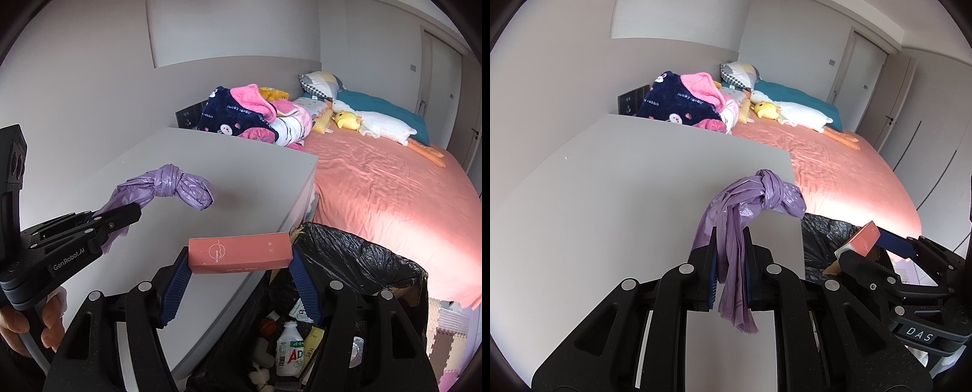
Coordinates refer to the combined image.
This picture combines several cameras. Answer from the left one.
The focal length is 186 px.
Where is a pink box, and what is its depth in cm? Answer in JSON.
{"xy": [239, 252], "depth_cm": 10.8}
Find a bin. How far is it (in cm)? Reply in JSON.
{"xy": [361, 256], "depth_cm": 29.7}
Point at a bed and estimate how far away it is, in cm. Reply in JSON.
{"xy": [392, 187], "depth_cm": 67.0}
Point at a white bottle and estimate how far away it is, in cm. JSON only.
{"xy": [288, 347], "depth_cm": 31.1}
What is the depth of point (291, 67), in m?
1.17
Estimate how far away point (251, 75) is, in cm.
81.5
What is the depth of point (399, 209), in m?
0.57
